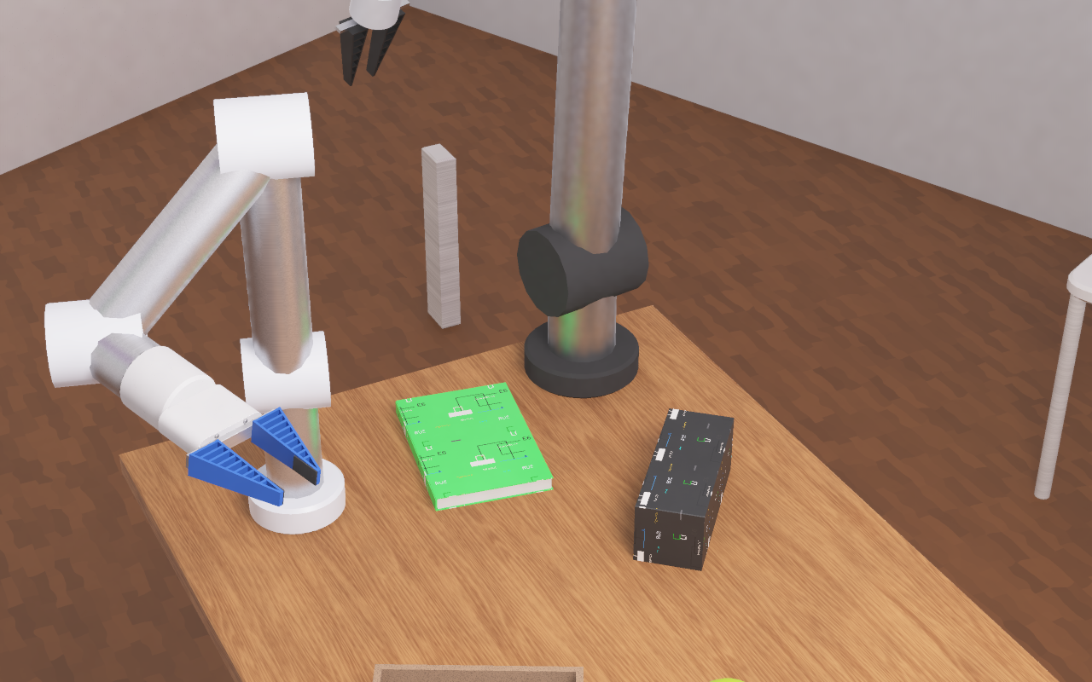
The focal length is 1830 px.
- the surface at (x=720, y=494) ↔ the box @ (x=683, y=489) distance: 0.09 metres
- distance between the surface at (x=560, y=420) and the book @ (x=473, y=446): 0.13 metres
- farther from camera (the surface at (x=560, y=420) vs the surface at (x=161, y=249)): The surface at (x=560, y=420)
